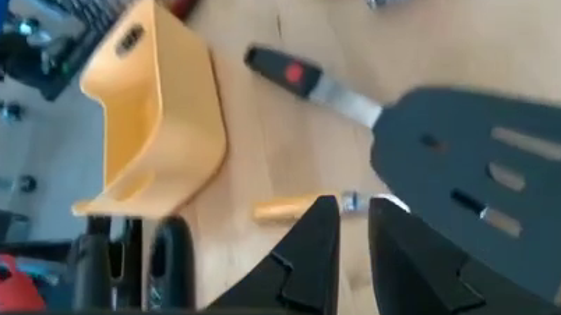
### Am I right that the point at 159,63 is closer to the camera than the point at 117,301, or not? (Y/N)
Y

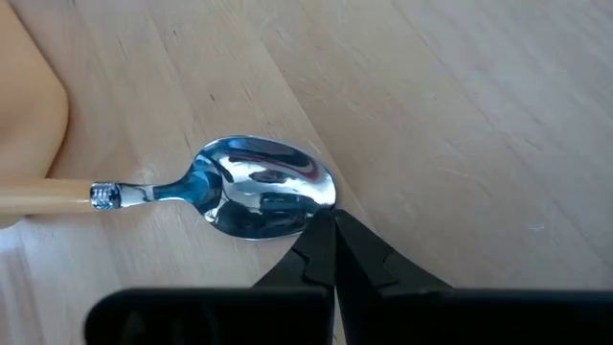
### Am I right that the point at 34,68 is closer to the camera than the point at 454,159, or not? (Y/N)
N

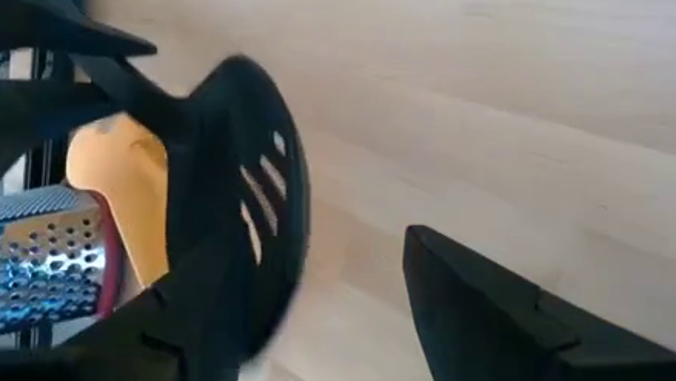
### Am I right that the point at 669,62 is closer to the camera than the point at 26,298, or not? (Y/N)
Y

